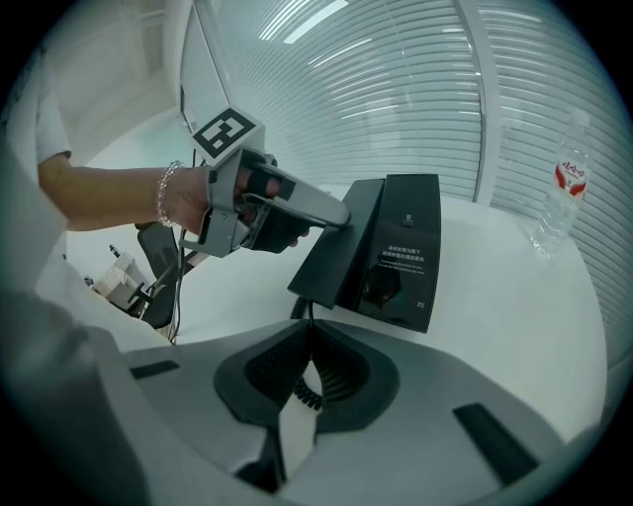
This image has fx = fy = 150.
Work out how far point (216, 288) is from the camera's viewpoint. I need it in inches. Leave out the unit. 11.0
Depth check: which is nearer the camera, point (195, 287) or point (269, 228)? point (269, 228)
depth from camera for point (296, 135)
I need it in inches. Leave out the unit. 19.9
What's the distance from my viewpoint to point (299, 189)? I need it in inches. Leave out the unit. 5.1
Looking at this photo, would you say point (343, 212) is nearer to the camera than point (417, 313)? Yes or no? no
